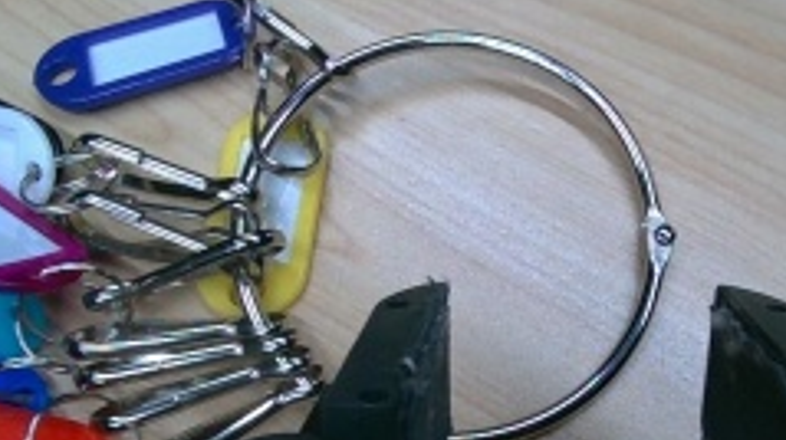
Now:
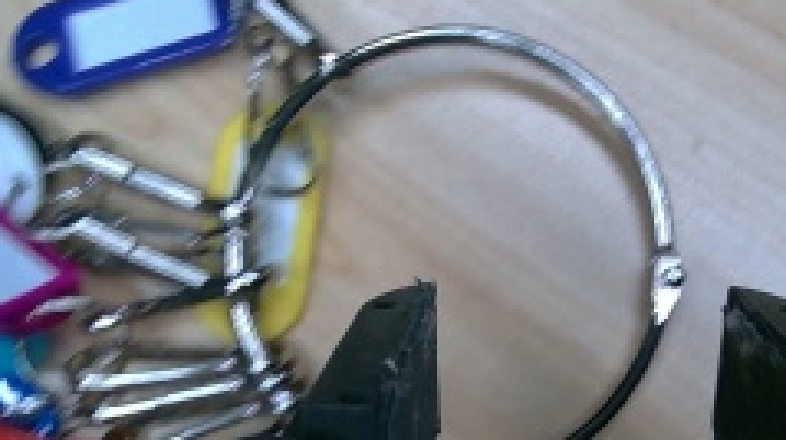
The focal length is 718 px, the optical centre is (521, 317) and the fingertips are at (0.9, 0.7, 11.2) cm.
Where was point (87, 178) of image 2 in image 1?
[96, 169]
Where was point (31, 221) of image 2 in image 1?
[42, 203]
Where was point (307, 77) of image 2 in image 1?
[310, 78]
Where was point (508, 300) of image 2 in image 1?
[506, 271]
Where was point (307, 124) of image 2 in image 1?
[309, 121]
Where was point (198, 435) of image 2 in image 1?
[198, 398]
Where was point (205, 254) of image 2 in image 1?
[209, 233]
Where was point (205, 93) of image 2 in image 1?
[213, 105]
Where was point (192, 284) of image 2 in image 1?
[196, 250]
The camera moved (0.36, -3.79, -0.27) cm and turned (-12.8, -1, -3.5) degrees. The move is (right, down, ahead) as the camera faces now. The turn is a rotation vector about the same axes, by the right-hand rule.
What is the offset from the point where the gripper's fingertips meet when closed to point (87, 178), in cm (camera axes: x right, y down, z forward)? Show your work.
Match in image 1: (96, 169)
Lens distortion: small
With the camera's turn undone = (96, 169) rotated by (12.8, 1, 3.5) degrees = (95, -35)
Disparity in y = -35 - 178 = -213 px
Pixels from centre = -35 - 317 = -352 px
Depth = (focal length * move down - pixels from centre * move ahead) / disparity = (718 * (-3.79) - (-352) * (-0.27)) / (-213) = (-2721.22 - 95.04) / (-213) = -2816.26 / (-213) = 13.2 cm
Right of the camera = (x - centre x) * depth / focal length = (87 - 521) * 13.2 / 718 = -8.0 cm
Down from the camera = (y - centre y) * depth / focal length = (178 - 317) * 13.2 / 718 = -2.6 cm
From the fingertips = (right, down, depth) - fingertips = (-8.0, -2.6, 13.2) - (0.9, 0.7, 11.2) = (-8.9, -3.3, 2.0) cm
Between the fingers? no
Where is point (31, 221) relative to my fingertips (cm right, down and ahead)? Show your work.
Match in image 1: (42, 203)
Lens distortion: small
With the camera's turn undone = (42, 203) rotated by (12.8, 1, 3.5) degrees = (41, 1)
Disparity in y = 1 - 221 = -220 px
Pixels from centre = 1 - 317 = -316 px
Depth = (focal length * move down - pixels from centre * move ahead) / disparity = (718 * (-3.79) - (-316) * (-0.27)) / (-220) = (-2721.22 - 85.32) / (-220) = -2806.54 / (-220) = 12.8 cm
Right of the camera = (x - centre x) * depth / focal length = (31 - 521) * 12.8 / 718 = -8.7 cm
Down from the camera = (y - centre y) * depth / focal length = (221 - 317) * 12.8 / 718 = -1.7 cm
From the fingertips = (right, down, depth) - fingertips = (-8.7, -1.7, 12.8) - (0.9, 0.7, 11.2) = (-9.6, -2.4, 1.6) cm
Between the fingers? no
